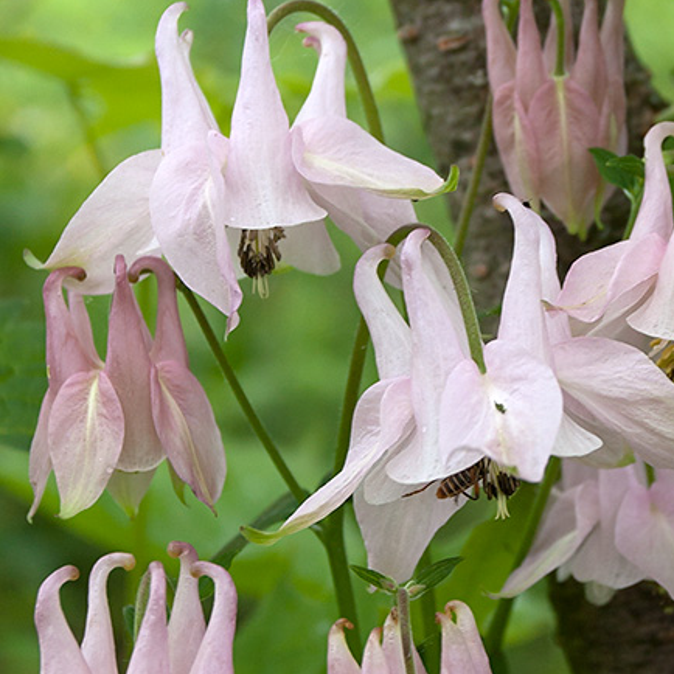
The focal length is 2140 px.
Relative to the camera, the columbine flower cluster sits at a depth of 280 millimeters.
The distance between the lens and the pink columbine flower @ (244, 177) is 289 millimeters.
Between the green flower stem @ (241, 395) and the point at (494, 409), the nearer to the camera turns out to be the point at (494, 409).
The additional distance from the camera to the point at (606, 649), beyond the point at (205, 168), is 88 millimeters.
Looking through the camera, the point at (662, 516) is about 317 millimeters away.
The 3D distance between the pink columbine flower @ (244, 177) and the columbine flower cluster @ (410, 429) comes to 42 millimeters.
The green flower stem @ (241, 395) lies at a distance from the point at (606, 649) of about 93 millimeters.
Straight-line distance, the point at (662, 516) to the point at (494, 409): 56 millimeters.
